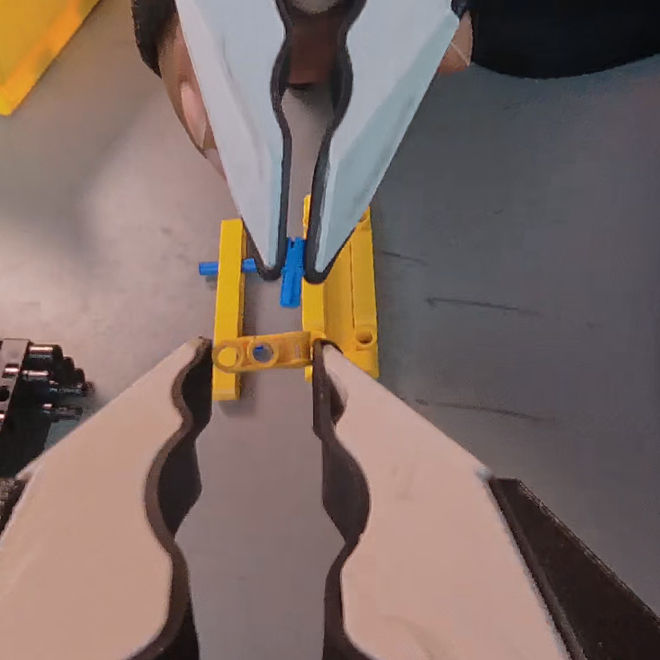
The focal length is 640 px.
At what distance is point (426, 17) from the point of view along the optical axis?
15.4cm

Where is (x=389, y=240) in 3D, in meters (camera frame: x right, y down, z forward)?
(0.020, -0.029, 0.238)

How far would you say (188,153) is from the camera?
269 mm

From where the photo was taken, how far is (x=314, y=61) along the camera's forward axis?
0.741 ft

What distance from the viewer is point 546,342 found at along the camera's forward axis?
8.31 inches

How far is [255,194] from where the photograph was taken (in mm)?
148

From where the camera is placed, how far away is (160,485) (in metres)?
0.09

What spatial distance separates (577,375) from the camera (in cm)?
20.4

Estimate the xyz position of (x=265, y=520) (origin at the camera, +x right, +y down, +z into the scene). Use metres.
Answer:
(-0.020, 0.059, 0.188)

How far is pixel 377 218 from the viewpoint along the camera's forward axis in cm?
24.3

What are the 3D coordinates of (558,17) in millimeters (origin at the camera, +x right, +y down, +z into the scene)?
(80, -108, 258)

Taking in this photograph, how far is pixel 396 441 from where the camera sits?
104 millimetres
